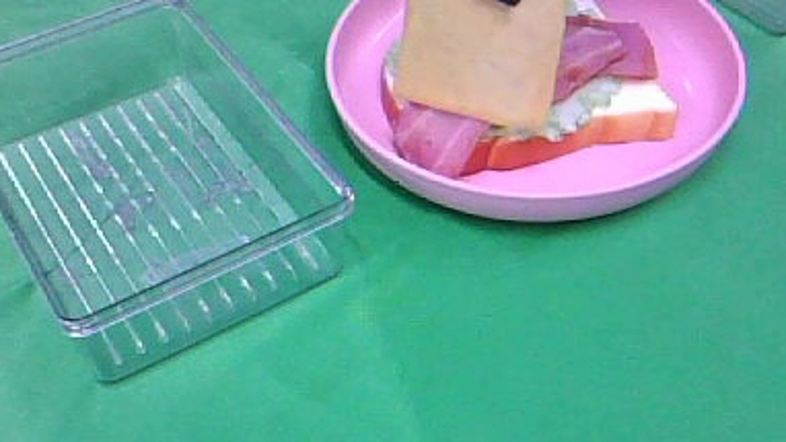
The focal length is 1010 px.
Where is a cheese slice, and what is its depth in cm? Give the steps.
Position in the image: (476, 56)
Edge pixels: (405, 16), (560, 40)
Span in pixels = sqrt((560 - 405)^2 + (40 - 16)^2) = 157 px
Real span: about 7.3 cm
Depth = focal length * real span / span in pixels = 1010 * 7.3 / 157 = 47.0 cm
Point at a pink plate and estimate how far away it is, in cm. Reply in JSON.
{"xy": [587, 183], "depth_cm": 49.6}
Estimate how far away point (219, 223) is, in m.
0.493
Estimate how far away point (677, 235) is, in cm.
48.0
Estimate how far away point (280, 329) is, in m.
0.451
